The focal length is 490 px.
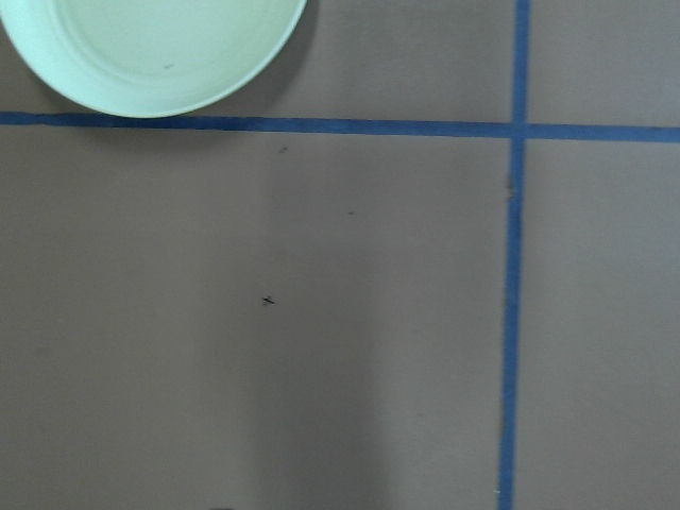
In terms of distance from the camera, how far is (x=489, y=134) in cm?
33.5

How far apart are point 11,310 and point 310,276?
0.749ft

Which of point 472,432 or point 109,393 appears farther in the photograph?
point 109,393

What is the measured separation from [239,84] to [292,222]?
3.83 inches

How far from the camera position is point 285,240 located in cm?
34.8

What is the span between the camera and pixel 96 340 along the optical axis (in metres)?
0.360

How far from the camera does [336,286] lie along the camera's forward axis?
34.4cm

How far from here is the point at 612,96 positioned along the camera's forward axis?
328 millimetres

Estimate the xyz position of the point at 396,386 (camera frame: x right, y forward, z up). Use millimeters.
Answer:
(38, 339, -92)

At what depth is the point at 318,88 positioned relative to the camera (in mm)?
347

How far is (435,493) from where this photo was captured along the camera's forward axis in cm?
33.5

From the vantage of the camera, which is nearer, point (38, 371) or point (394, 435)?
point (394, 435)

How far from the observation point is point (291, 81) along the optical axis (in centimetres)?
34.8

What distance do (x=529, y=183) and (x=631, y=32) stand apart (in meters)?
0.121

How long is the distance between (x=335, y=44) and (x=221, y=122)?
0.098 metres

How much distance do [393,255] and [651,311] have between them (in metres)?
0.173

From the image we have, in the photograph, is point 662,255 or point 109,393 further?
point 109,393

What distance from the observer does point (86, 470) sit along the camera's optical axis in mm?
360

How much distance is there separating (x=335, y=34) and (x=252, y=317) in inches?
8.19

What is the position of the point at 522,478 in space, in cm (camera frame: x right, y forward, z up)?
(12.1, 33.0, -15.1)

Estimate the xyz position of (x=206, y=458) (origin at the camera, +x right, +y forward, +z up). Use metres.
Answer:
(-0.096, 0.351, -0.147)
